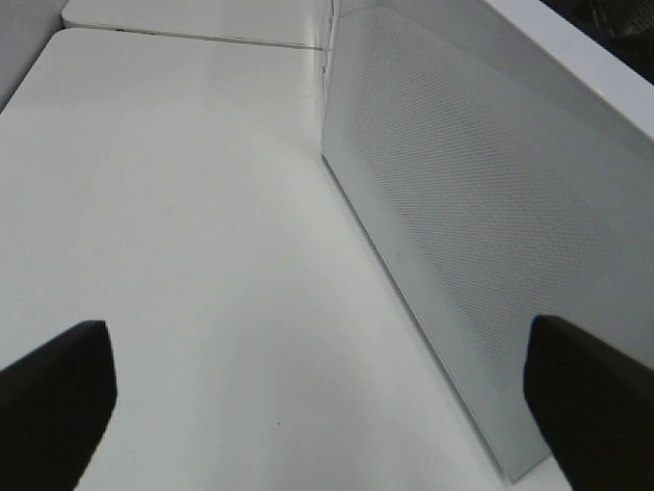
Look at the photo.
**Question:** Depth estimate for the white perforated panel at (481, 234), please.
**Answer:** Somewhere near 0.320 metres.

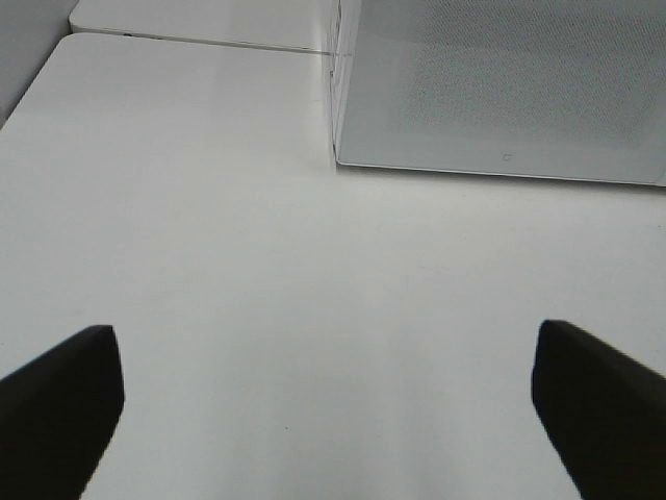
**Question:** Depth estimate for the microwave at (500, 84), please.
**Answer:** Somewhere near 0.471 metres.

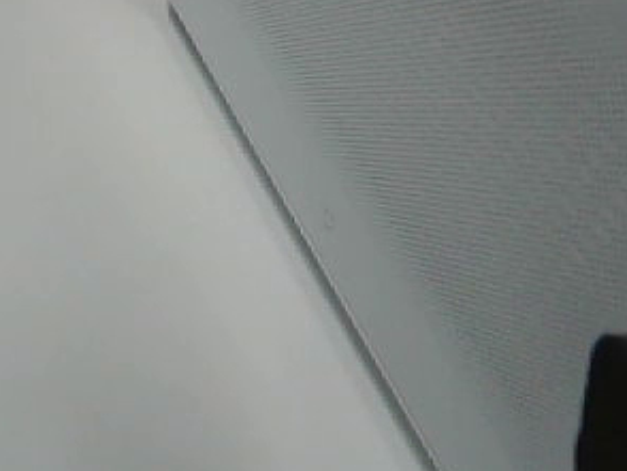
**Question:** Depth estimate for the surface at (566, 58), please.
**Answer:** Somewhere near 0.290 metres.

